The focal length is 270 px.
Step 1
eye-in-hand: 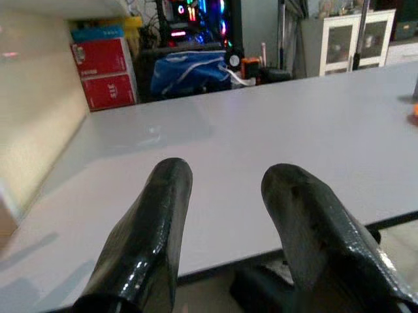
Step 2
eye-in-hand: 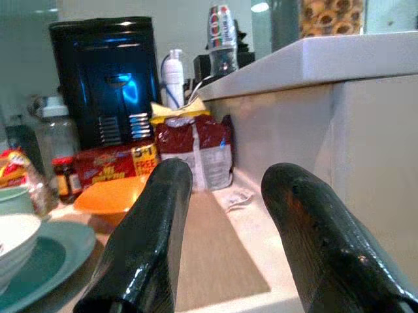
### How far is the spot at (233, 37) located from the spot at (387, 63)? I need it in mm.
481

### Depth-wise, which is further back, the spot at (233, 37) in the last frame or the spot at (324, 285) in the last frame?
spot at (233, 37) in the last frame

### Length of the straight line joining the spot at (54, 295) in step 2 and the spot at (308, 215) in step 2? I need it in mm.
272

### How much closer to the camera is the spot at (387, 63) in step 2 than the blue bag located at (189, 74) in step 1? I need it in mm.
693

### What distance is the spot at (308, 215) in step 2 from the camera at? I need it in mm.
68

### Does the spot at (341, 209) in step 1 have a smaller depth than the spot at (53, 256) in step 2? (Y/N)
Y.

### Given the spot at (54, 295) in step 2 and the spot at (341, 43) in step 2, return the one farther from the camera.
spot at (54, 295) in step 2

